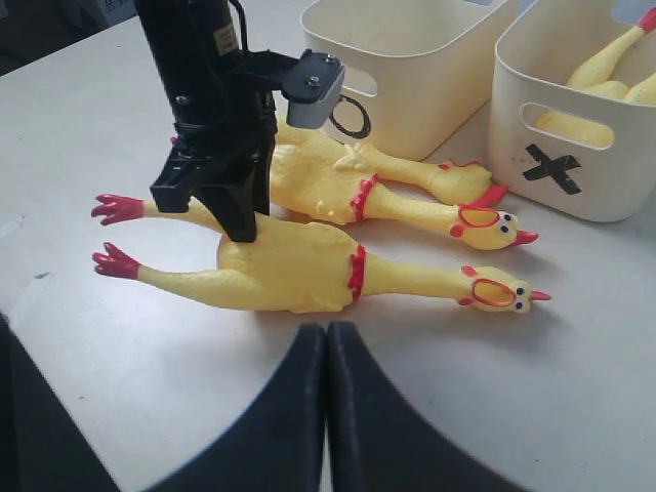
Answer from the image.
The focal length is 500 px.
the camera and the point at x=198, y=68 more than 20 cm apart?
yes

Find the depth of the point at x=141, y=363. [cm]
44.4 cm

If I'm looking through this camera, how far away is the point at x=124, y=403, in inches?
16.5 in

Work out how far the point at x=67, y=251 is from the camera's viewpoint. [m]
0.547 m

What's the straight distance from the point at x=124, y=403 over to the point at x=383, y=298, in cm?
23.7 cm

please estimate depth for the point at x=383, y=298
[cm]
46.2 cm

